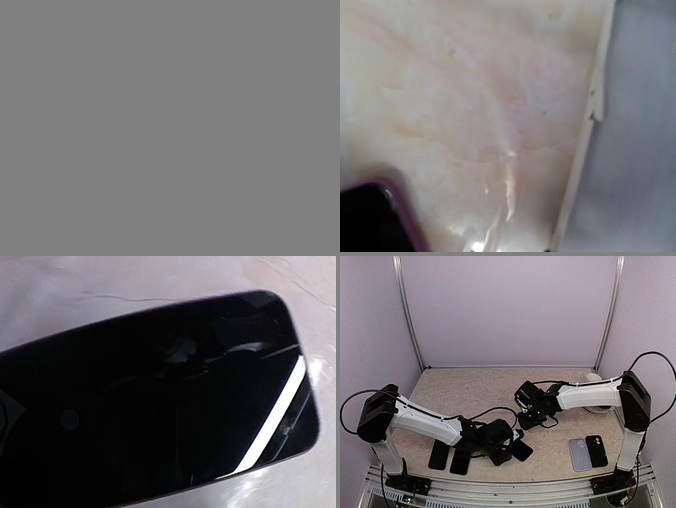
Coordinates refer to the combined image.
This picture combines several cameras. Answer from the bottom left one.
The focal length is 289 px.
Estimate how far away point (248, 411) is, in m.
0.112
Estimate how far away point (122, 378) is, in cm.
11.1
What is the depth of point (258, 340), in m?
0.113
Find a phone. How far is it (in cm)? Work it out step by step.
Pixel: (145, 403)
Edges: (116, 317), (161, 496)
Span in the image = √((161 - 116)² + (496 - 317)²) = 185 px
Physical span ≈ 7.4 cm
Depth = focal length · physical span / span in the image = 289 · 7.4 / 185 = 11.6 cm
